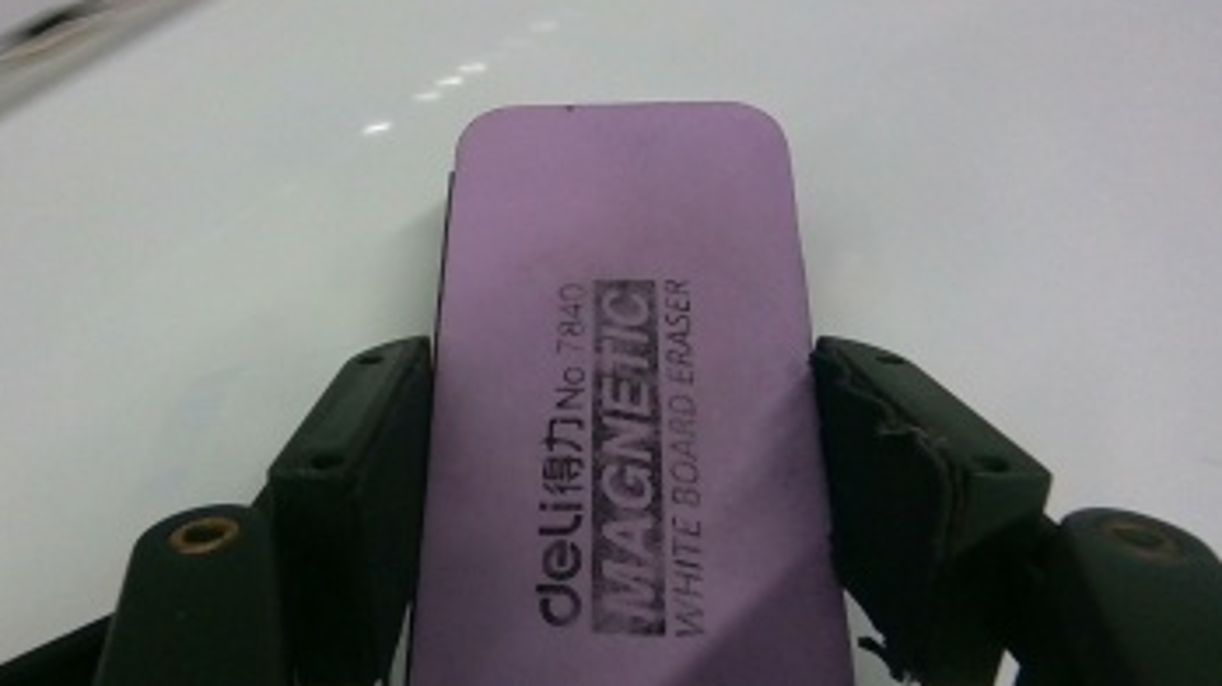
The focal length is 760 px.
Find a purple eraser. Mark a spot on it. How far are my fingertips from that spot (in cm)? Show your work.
Where the fingertips would meet: pixel (614, 422), depth ≈ 11.4 cm
Purple eraser: pixel (628, 635), depth ≈ 7.8 cm
Ahead = object depth - fingertip depth = 7.8 - 11.4 = -3.6 cm
Right of the fingertips ≈ -0.1 cm
Down from the fingertips ≈ 2.0 cm
Distance = √(ahead² + right² + down²) = √((-3.6)² + (-0.1)² + 2.0²) = 4.1 cm
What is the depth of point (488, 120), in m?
0.104
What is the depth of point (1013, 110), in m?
0.148
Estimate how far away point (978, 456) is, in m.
0.067
